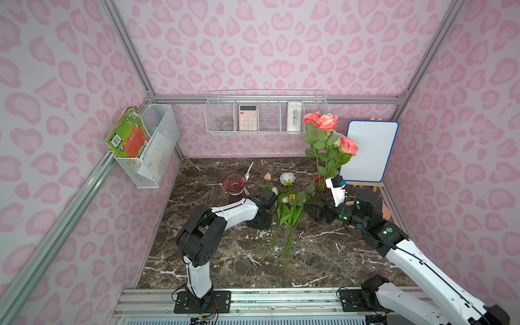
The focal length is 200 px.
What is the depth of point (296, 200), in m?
1.005
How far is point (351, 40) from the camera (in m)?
0.811
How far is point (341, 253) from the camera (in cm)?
86.3
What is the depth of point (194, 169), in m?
1.183
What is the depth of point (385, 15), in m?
0.751
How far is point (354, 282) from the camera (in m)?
0.794
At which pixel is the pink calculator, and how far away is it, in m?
(248, 113), 0.955 m
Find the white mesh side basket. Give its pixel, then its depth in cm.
(148, 171), 73.5 cm
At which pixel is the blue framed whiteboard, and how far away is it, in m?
(375, 140), 0.903 m
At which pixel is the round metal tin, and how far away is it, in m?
(226, 126), 0.950 m
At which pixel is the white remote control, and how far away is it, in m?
(294, 112), 0.938 m
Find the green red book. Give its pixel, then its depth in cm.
(128, 136), 72.7 cm
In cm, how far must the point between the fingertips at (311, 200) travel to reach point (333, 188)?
11.2
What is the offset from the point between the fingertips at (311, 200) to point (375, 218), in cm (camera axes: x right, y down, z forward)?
13.9, 2.9, -17.0
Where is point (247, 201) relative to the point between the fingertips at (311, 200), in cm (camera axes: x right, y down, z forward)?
-22.2, -0.1, -5.8
